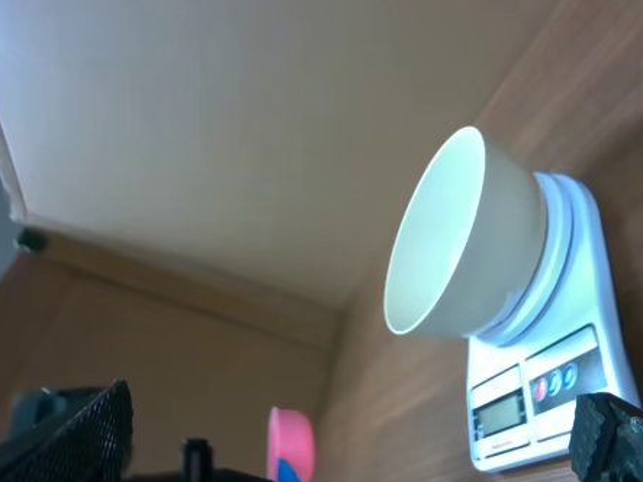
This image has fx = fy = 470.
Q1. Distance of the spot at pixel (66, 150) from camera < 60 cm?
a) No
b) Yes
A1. a)

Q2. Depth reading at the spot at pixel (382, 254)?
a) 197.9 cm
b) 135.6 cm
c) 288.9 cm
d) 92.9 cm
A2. d)

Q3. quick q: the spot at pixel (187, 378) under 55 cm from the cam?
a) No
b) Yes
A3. a)

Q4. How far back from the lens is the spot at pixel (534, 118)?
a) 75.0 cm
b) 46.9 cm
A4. b)

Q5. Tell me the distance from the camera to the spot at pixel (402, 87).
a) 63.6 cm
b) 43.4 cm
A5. a)

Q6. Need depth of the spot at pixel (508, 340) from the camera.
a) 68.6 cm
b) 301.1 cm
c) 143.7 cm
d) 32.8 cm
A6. d)

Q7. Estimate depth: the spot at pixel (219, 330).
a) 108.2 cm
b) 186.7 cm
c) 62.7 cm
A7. a)

